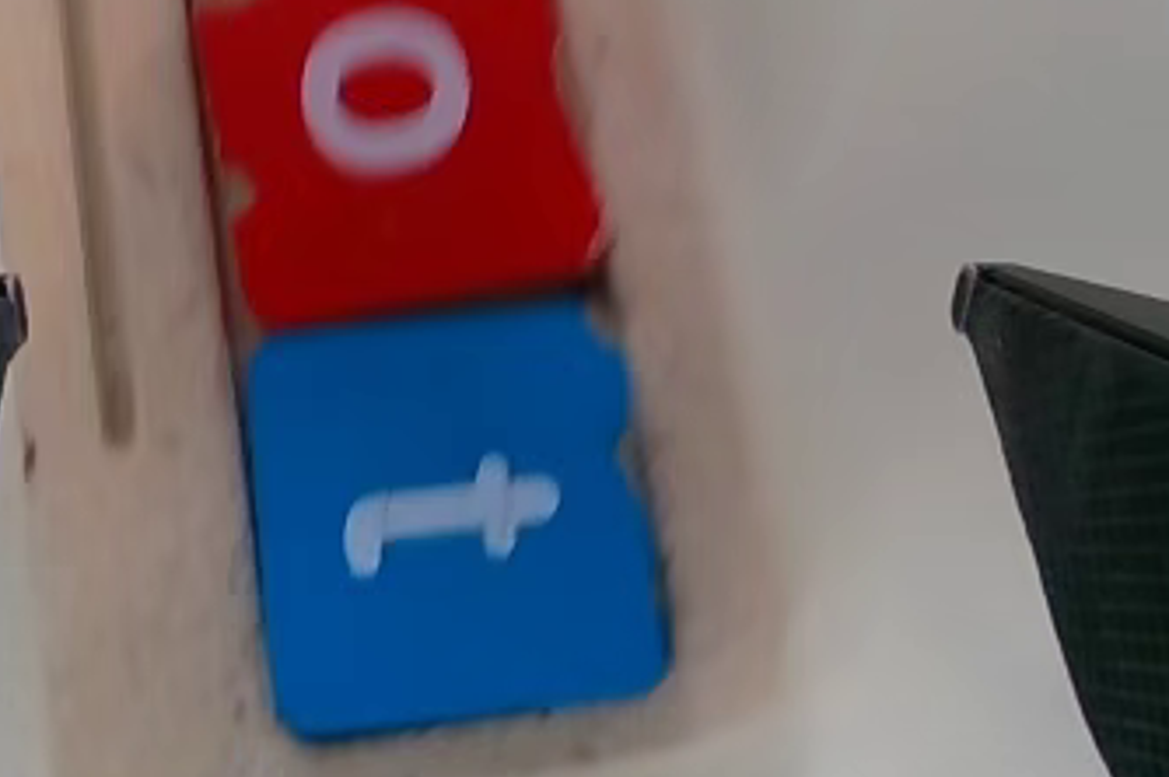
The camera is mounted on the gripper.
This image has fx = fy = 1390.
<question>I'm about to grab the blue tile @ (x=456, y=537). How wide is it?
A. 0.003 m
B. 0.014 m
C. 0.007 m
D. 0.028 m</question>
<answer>D</answer>
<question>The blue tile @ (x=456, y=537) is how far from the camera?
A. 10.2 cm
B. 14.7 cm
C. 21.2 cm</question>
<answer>A</answer>
